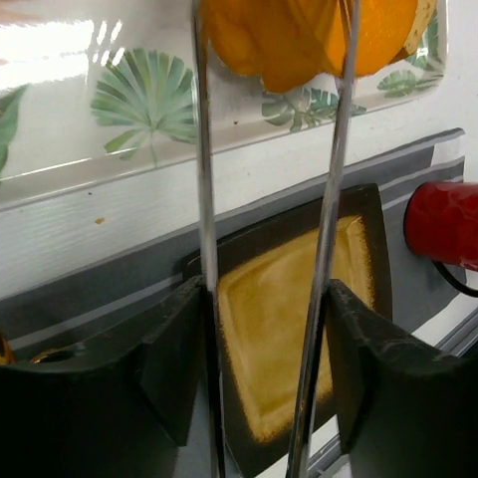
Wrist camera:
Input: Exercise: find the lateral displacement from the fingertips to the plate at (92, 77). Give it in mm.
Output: 95 mm to the left
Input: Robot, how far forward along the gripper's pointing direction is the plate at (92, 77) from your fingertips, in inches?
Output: 4.5 in
